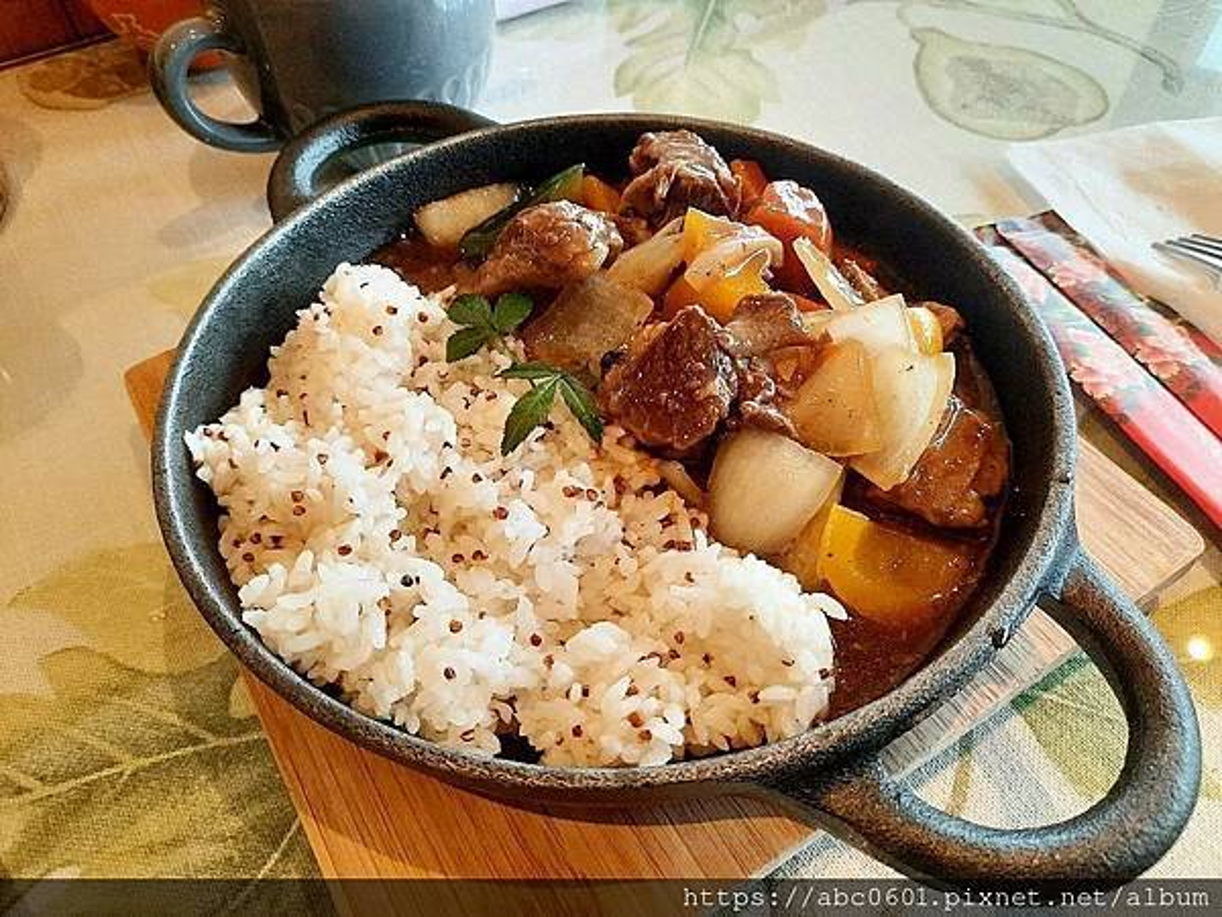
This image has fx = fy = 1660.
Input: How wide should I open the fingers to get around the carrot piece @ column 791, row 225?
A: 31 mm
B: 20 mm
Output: B
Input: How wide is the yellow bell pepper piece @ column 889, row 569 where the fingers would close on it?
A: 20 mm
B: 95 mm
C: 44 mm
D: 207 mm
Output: A
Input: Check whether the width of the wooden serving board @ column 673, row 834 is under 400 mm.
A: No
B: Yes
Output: B
